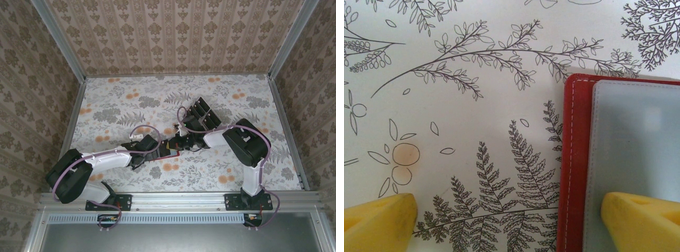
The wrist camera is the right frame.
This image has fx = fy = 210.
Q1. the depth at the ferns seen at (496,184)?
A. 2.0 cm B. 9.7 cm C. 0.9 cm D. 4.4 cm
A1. B

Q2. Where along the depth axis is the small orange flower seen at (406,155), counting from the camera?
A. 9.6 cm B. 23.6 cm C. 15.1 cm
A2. A

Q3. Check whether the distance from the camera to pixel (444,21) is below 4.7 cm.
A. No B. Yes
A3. A

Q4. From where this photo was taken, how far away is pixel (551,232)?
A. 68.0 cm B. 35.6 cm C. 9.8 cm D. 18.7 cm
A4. C

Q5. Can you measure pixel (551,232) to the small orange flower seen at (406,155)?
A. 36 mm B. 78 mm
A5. B

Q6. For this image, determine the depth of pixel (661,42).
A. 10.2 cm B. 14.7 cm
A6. A

